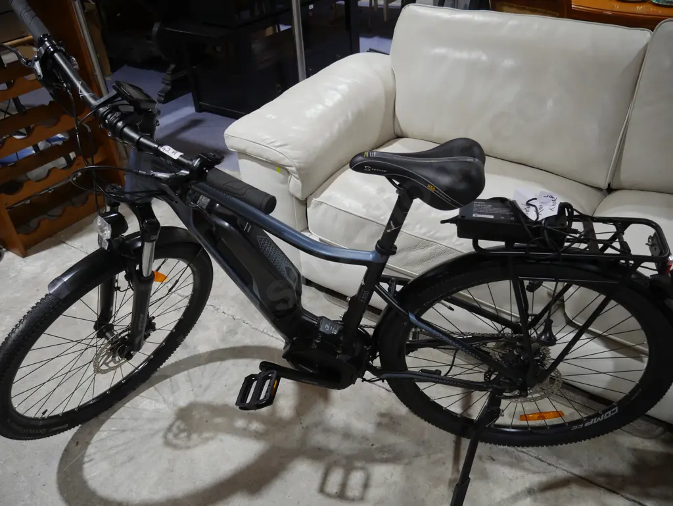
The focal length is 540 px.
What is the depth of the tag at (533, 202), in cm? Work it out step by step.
Opposite edges: (513, 198), (559, 201)
True span ≈ 9.6 cm
Span in pixels = √((559 − 513)² + (201 − 198)²) = 46 px
Depth = focal length × true span / span in pixels = 540 × 9.6 / 46 = 112.7 cm
